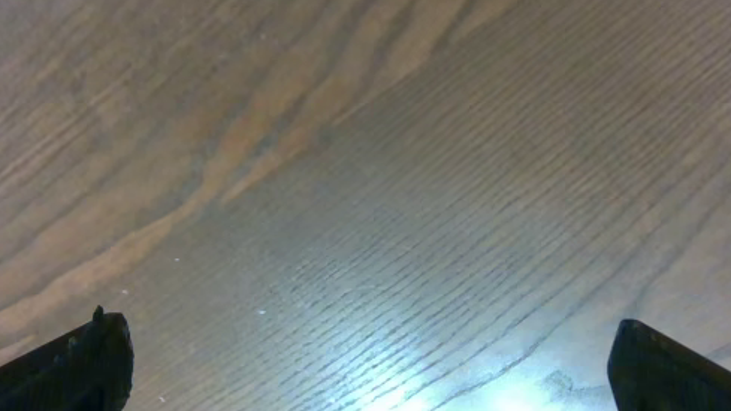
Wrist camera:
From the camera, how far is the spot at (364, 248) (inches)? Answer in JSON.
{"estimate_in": 10.6}
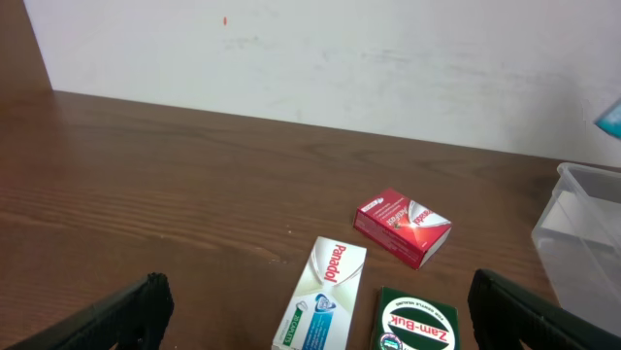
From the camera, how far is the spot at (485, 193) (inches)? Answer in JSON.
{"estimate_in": 18.6}
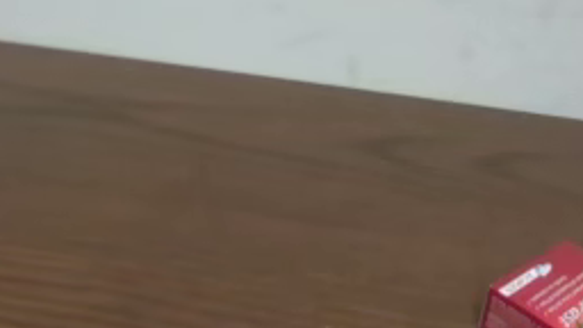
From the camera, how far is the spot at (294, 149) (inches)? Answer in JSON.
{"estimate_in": 20.5}
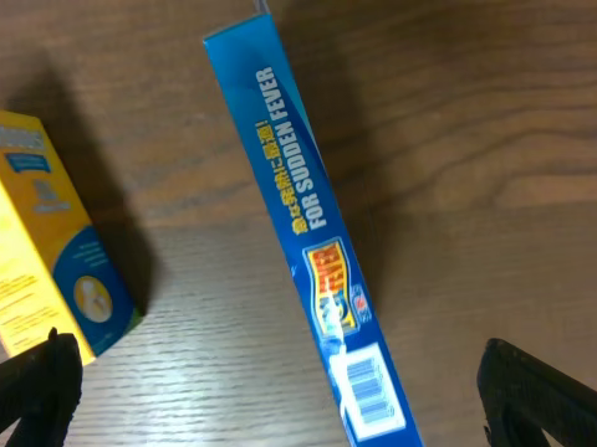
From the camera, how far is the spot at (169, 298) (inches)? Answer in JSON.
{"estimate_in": 9.8}
